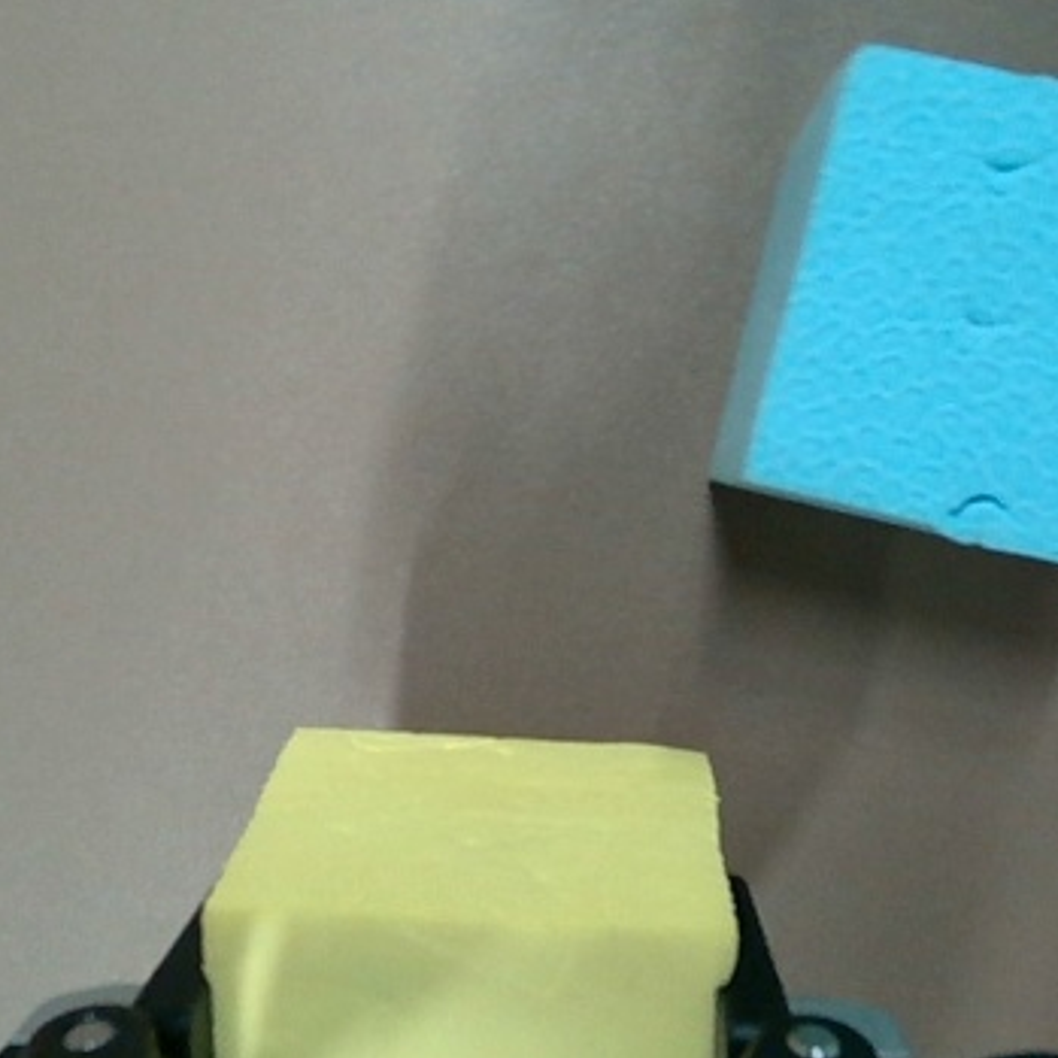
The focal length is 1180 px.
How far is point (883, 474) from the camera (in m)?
0.148
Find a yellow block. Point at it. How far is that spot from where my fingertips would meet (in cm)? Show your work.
Where the fingertips would meet: at (481, 969), depth ≈ 16.4 cm
Yellow block: at (468, 938), depth ≈ 12.5 cm
Forward = object depth − fingertip depth = 12.5 − 16.4 = -3.9 cm
Right of the fingertips ≈ 0.1 cm
Down from the fingertips ≈ -1.8 cm
Straight-line distance = √(forward² + right² + down²) = √((-3.9)² + 0.1² + (-1.8)²) = 4.3 cm
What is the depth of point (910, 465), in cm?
14.8
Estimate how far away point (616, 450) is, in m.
0.209
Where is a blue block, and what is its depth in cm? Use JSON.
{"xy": [1020, 286], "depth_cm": 14.6}
